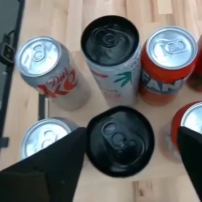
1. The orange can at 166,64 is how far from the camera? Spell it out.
Nineteen centimetres
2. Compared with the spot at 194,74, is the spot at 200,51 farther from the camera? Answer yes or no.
No
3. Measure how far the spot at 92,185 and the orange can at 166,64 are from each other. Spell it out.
Twenty-one centimetres
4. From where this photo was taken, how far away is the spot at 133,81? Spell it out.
Twenty-one centimetres
